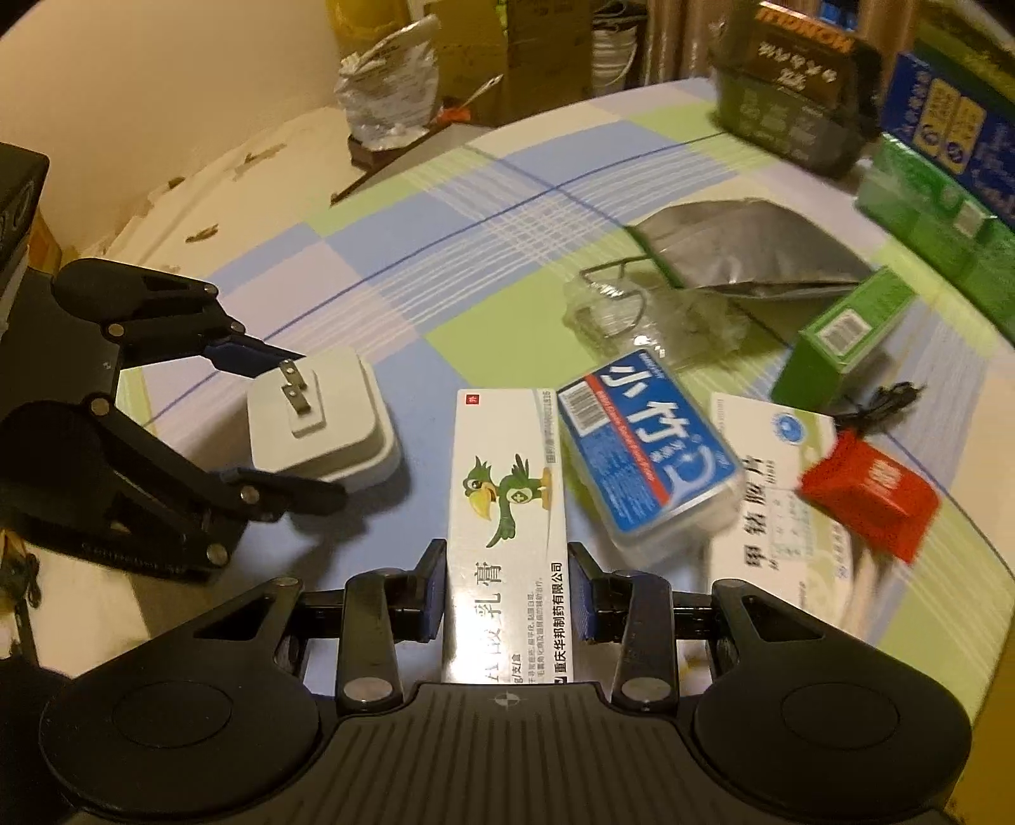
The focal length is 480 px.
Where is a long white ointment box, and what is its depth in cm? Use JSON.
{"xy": [508, 483], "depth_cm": 14.4}
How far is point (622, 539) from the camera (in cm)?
15.9
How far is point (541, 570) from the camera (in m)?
0.129
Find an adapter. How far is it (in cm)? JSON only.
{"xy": [324, 426], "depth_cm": 18.1}
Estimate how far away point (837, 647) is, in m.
0.056
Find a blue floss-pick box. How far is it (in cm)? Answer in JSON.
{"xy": [648, 445], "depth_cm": 17.0}
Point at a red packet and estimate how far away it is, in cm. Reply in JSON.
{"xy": [870, 502], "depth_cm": 15.3}
